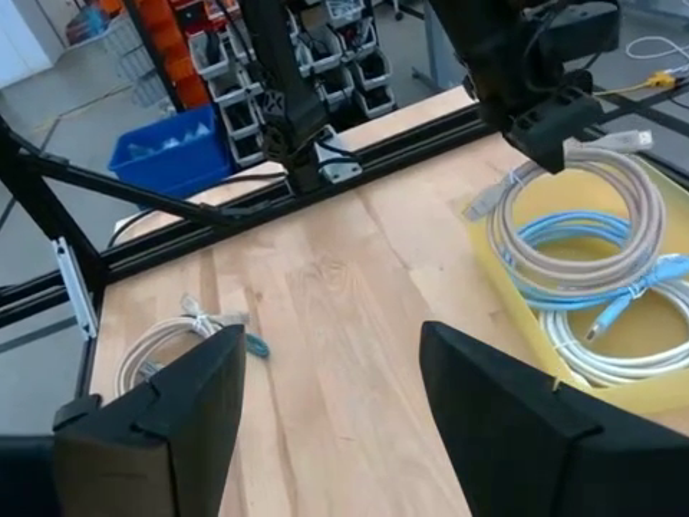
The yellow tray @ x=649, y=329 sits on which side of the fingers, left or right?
Right.

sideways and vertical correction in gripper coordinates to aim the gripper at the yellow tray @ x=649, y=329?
Right: 12.5 inches; down: 5.8 inches.

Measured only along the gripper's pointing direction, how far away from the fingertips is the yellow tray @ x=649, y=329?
10.7 inches.

